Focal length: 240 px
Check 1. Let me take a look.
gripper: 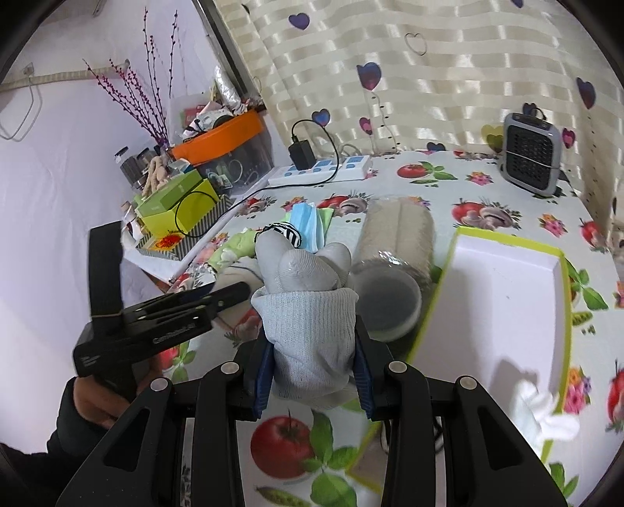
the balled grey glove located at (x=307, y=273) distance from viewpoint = 0.093 m
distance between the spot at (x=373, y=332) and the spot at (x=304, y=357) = 0.102 m
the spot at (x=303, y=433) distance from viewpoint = 0.181 m
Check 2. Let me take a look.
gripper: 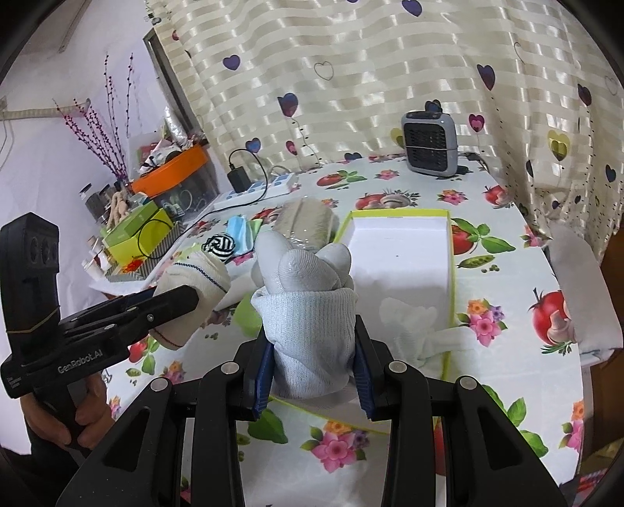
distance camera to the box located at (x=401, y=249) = 0.307 m
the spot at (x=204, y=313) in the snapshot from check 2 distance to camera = 0.164 m
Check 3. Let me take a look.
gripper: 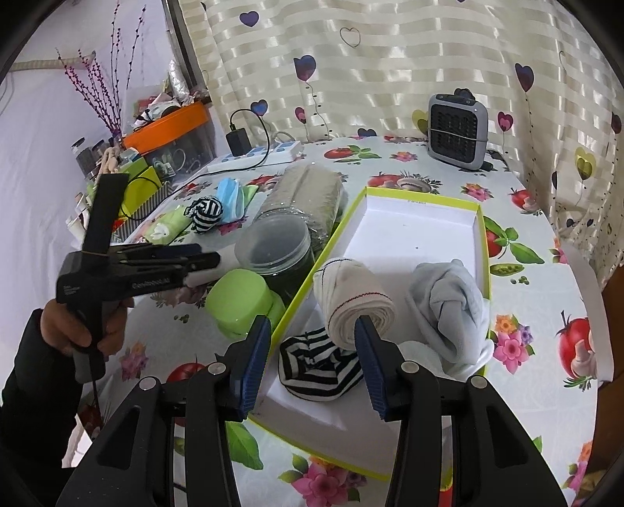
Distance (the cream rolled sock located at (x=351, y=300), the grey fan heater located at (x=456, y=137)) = 0.379 m
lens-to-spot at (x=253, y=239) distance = 0.218 m
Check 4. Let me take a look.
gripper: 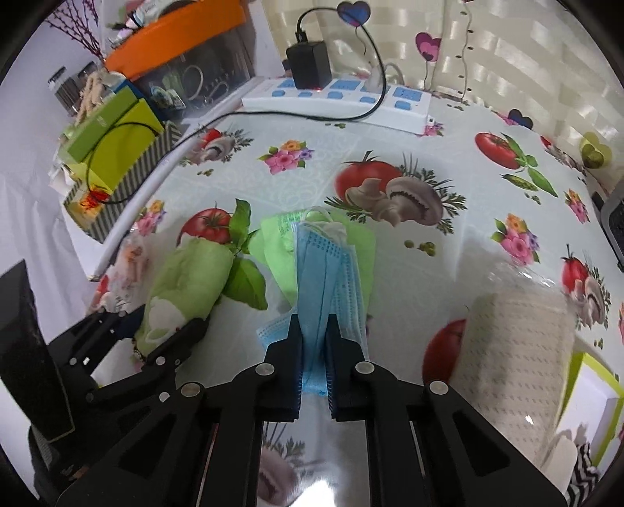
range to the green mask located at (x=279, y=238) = 0.166 m
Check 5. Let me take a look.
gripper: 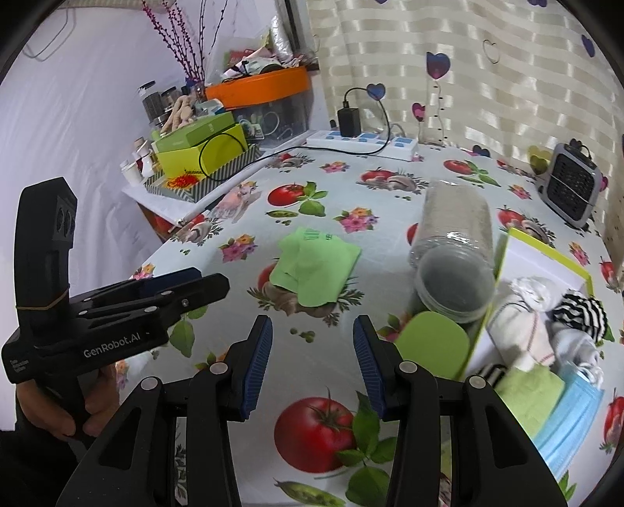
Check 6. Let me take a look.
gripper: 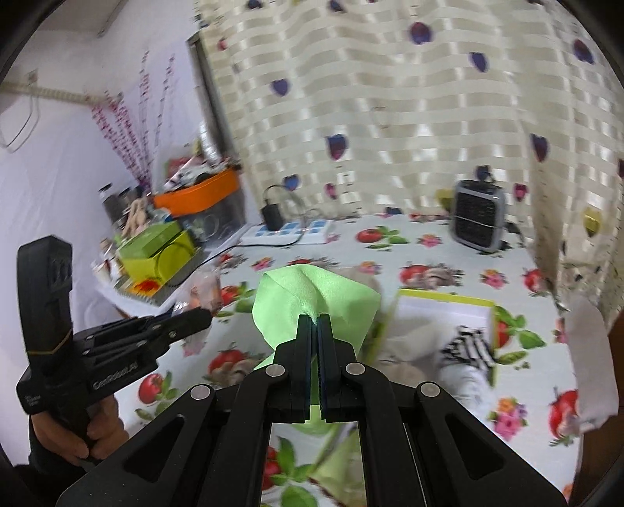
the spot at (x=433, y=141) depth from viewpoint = 0.446 m
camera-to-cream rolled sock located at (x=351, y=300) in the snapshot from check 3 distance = 0.144 m
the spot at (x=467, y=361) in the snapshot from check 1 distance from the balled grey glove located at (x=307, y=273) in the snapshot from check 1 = 0.185 m
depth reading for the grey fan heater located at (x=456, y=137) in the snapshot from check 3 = 0.321 m
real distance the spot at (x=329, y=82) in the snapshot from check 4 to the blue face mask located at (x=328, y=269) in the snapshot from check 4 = 0.287 m
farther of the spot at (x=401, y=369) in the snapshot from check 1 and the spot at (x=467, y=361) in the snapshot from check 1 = the spot at (x=467, y=361) in the snapshot from check 1
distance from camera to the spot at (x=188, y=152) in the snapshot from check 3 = 0.622 m
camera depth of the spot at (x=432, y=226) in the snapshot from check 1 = 0.258 m
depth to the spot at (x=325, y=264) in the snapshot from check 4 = 0.114 m
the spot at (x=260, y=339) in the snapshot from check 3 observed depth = 0.098 m
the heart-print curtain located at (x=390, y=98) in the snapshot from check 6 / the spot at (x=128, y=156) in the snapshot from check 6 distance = 0.965 m
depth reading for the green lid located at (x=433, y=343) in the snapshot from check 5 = 0.132 m
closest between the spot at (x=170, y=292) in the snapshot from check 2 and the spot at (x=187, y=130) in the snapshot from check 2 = the spot at (x=170, y=292) in the snapshot from check 2
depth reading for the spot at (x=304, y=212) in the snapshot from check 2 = 0.342 m
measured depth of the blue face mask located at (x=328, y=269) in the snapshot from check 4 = 0.114 m
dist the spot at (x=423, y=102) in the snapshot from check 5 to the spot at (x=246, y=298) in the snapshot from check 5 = 0.549 m
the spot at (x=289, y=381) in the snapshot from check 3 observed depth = 0.152 m
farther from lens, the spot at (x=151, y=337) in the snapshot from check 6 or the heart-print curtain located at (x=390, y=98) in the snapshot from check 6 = the heart-print curtain located at (x=390, y=98) in the snapshot from check 6
